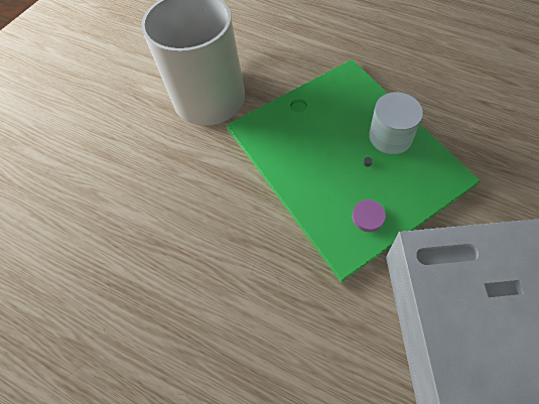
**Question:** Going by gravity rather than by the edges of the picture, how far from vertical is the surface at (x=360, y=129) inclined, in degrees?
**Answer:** 90 deg

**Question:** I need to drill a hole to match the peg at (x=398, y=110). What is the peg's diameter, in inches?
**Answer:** 2 inches

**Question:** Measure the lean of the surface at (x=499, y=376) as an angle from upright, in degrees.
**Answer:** 90 deg

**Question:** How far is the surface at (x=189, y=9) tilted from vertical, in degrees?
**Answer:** 0 deg

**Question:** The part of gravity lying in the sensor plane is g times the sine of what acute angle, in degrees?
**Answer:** 27 deg

